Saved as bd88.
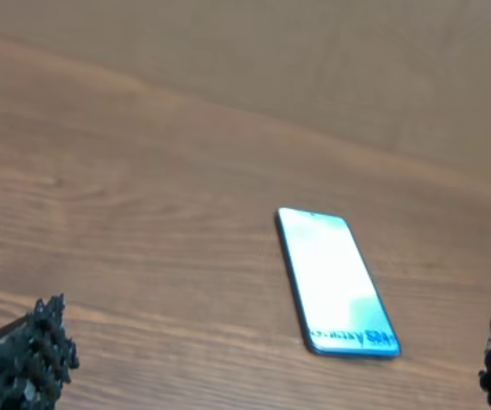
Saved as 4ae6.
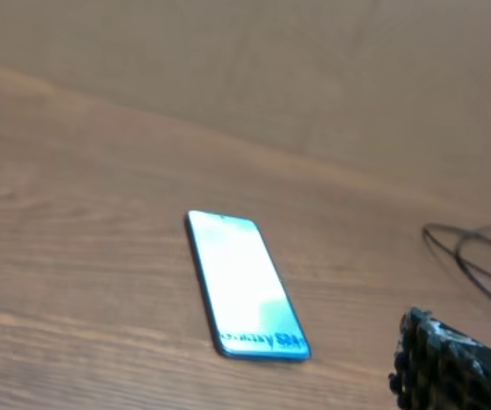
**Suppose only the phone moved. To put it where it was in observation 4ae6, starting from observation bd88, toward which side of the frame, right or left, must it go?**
left

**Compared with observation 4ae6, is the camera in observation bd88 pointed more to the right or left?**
left

